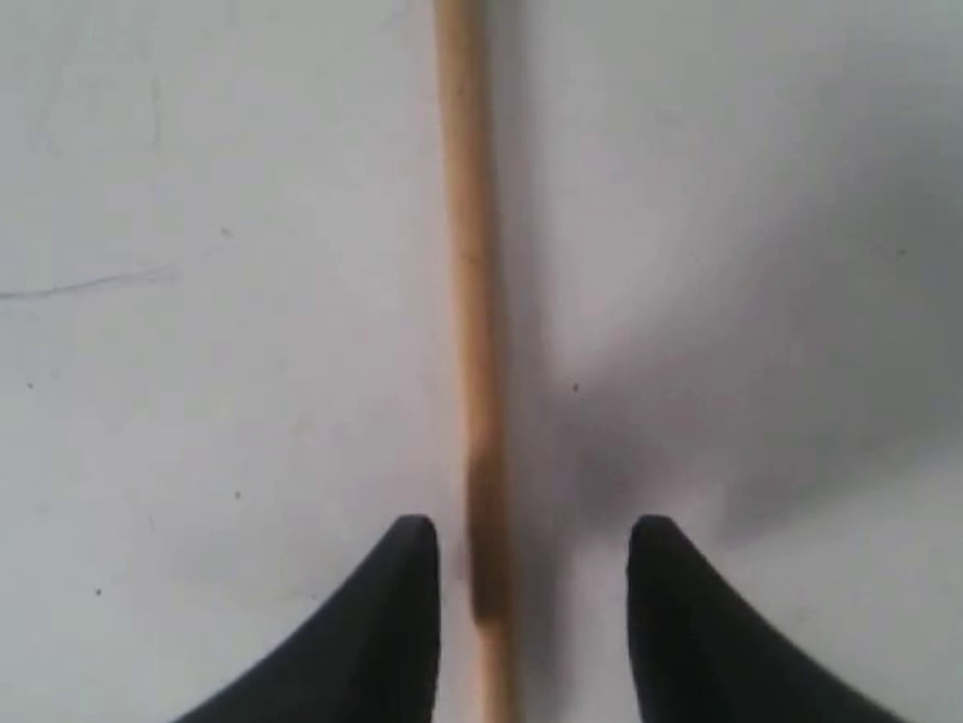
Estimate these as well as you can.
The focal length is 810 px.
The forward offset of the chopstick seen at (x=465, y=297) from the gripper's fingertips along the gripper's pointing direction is 0.026 m.
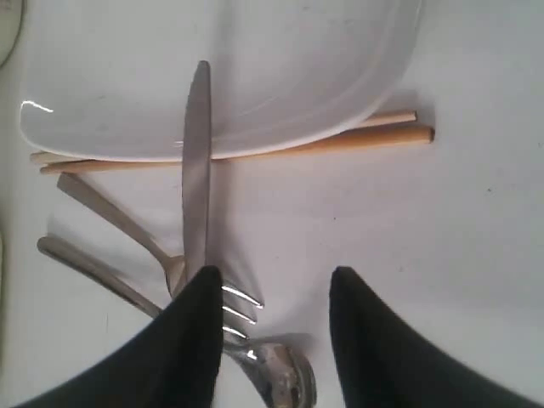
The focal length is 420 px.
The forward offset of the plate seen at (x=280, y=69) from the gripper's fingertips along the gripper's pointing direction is 0.101 m.
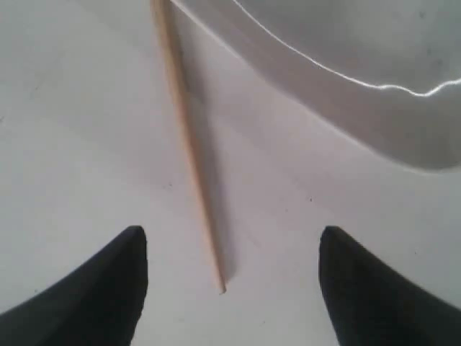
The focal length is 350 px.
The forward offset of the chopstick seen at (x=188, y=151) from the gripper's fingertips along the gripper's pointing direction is 0.054 m.
